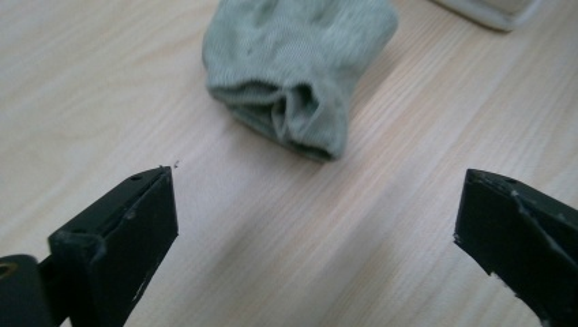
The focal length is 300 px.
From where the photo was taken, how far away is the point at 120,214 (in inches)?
2.55

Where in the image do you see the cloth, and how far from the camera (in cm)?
(300, 67), 11.3 cm

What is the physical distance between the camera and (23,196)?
13.0 centimetres

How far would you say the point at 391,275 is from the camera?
0.120 meters

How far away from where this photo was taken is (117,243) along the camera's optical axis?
0.062 m

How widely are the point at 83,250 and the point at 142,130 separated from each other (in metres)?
0.100

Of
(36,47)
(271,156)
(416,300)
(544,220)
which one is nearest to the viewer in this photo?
(544,220)

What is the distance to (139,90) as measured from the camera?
0.152 meters

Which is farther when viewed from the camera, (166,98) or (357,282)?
(166,98)

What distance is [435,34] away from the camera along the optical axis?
167 mm

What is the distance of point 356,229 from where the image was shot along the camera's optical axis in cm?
12.7

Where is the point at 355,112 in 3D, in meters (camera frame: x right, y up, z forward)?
(0.033, 0.026, 0.148)

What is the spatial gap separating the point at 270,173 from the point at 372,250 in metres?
0.055

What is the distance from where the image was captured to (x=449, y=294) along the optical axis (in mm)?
118

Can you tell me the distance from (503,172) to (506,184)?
0.253 ft

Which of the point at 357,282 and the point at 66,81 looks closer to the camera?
the point at 357,282

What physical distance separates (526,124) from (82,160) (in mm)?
216

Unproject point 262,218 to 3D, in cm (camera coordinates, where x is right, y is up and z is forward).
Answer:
(-1.2, -2.4, 12.8)
